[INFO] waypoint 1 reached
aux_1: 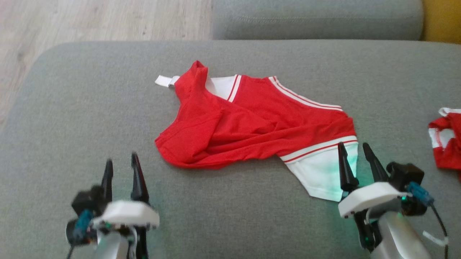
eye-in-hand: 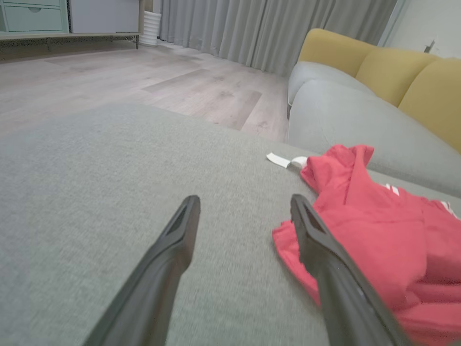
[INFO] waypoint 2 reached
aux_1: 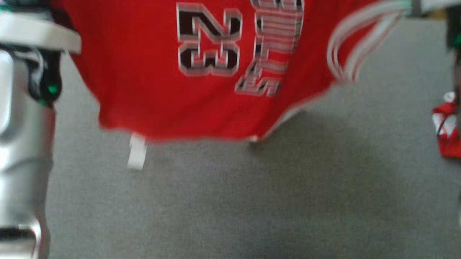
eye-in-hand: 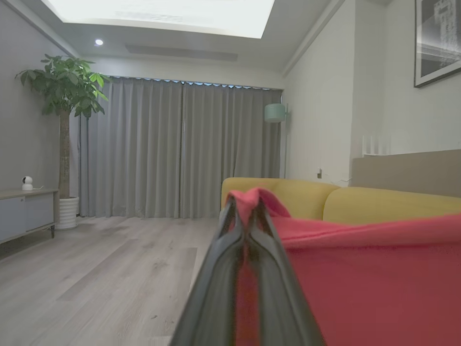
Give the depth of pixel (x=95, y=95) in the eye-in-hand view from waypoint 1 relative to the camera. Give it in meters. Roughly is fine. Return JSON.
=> {"estimate_m": 1.3}
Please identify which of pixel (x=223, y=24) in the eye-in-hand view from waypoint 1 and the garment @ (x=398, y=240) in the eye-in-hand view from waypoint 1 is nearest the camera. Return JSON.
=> {"estimate": "garment @ (x=398, y=240) in the eye-in-hand view from waypoint 1"}
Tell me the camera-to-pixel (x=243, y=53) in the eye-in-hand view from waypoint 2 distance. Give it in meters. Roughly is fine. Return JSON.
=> {"estimate_m": 3.2}
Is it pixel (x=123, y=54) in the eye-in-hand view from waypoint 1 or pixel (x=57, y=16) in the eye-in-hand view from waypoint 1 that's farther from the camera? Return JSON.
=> {"estimate": "pixel (x=123, y=54) in the eye-in-hand view from waypoint 1"}
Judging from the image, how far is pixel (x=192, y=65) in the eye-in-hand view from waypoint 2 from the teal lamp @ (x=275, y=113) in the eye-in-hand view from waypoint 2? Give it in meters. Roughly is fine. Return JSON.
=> {"estimate_m": 1.4}
